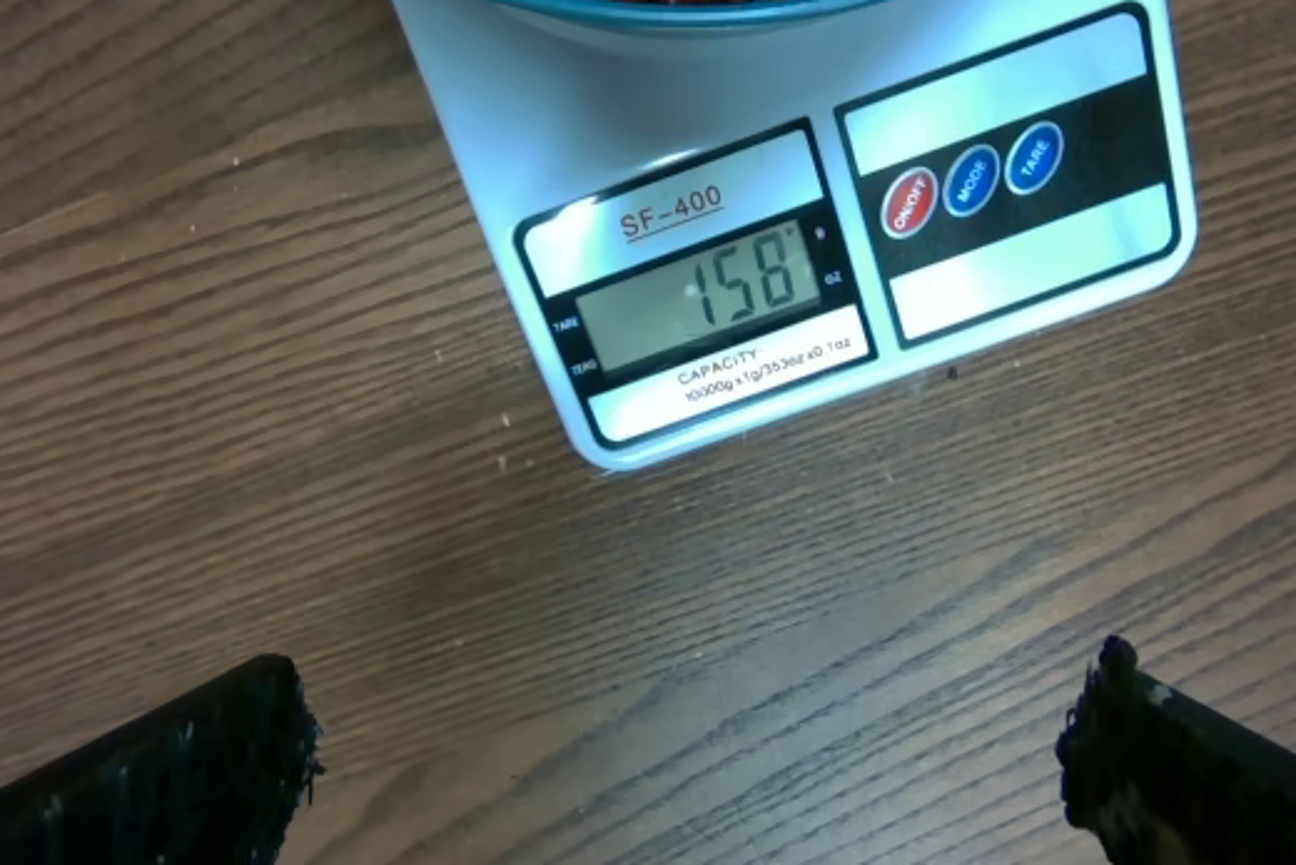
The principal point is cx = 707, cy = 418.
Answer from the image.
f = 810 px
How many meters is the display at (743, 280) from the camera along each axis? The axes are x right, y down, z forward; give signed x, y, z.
(0.008, -0.031, 0.181)
